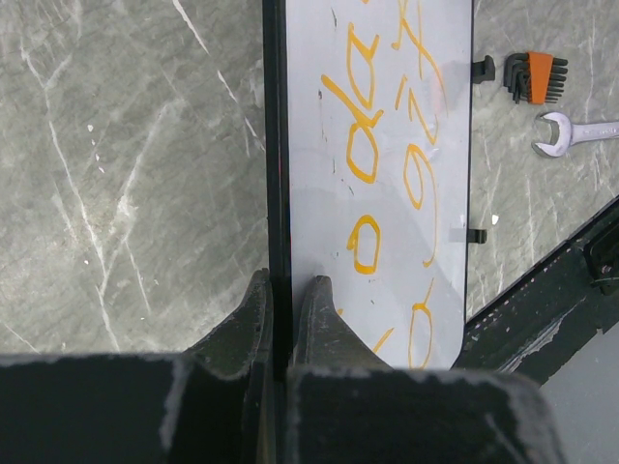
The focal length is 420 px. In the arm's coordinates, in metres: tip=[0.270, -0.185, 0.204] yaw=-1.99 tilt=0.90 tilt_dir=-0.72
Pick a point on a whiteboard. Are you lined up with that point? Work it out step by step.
Whiteboard: pixel (379, 52)
Spot straight below the gripper: (223, 245)
Offset right in the picture ≈ 0.045 m
Offset up in the picture ≈ 0.097 m
Picture right, in the arm's axes = (cos(yaw), sin(yaw)) = (cos(-1.99), sin(-1.99)) = (-0.407, -0.913)
Picture up, in the arm's axes = (-sin(yaw), cos(yaw)) = (0.913, -0.407)
Move = offset right · picture right + offset up · picture up = 0.045 · (-0.407, -0.913) + 0.097 · (0.913, -0.407) = (0.070, -0.081) m
Goal = tip + move = (0.270, -0.185) + (0.070, -0.081) = (0.340, -0.266) m
Distance to move = √(0.070² + (-0.081)²) = 0.107 m
Lined up (within 0.02 m)? 0.107 ≥ 0.02, so no
